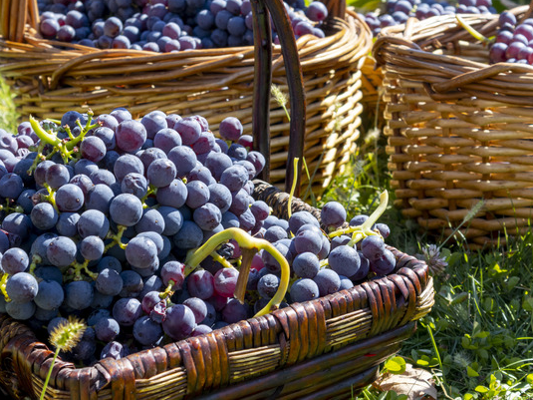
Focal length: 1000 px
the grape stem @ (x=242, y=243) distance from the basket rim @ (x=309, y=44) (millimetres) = 361
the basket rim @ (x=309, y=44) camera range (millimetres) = 870
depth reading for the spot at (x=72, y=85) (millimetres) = 865
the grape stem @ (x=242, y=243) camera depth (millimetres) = 549
